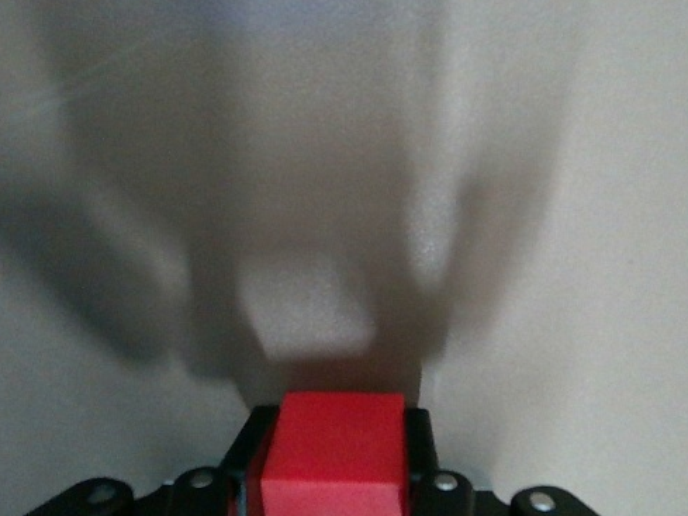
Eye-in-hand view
- Out of point (633, 370) and point (201, 4), which one is the farther away?
Options: point (201, 4) | point (633, 370)
- point (633, 370)
- what is distance of point (491, 107) to the camera
Options: 34.8 cm | 12.7 cm | 21.0 cm | 7.7 cm
- 12.7 cm
- Give me the depth of point (384, 342).
Options: 33.2 cm | 15.4 cm
- 15.4 cm
- depth of point (408, 65)
Options: 12.4 cm | 20.2 cm
- 12.4 cm
- i need the depth for point (99, 111)
Options: 5.2 cm | 13.1 cm | 3.3 cm | 8.3 cm
- 13.1 cm
